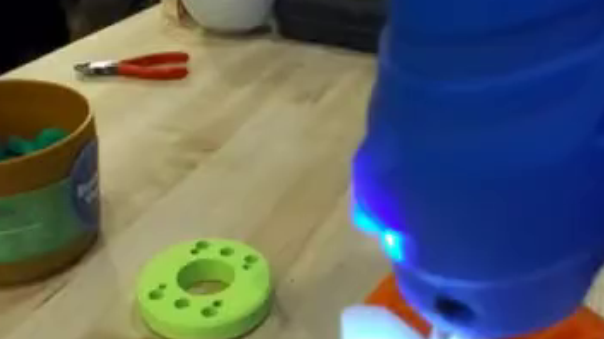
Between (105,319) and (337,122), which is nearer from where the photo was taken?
(105,319)

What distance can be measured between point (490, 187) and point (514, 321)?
0.117 ft

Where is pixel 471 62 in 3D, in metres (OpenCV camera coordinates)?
(0.027, -0.017, 0.100)

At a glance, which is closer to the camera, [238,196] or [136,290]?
[136,290]

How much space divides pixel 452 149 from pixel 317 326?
30.9cm

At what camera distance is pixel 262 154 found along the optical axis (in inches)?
23.37

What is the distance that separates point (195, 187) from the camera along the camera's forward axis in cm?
54.0

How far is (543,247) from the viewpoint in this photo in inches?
4.34

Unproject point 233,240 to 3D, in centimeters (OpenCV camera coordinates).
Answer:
(-4.8, 5.0, 43.8)

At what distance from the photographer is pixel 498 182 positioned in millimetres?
104

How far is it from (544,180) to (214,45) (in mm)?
784

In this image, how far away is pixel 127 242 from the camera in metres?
0.472

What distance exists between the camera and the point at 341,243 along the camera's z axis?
474mm

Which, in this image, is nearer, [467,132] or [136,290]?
[467,132]

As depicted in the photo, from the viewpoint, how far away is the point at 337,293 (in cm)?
42.4

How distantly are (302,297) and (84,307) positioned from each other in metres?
0.145

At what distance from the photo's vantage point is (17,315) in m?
0.400

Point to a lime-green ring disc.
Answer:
(204, 288)
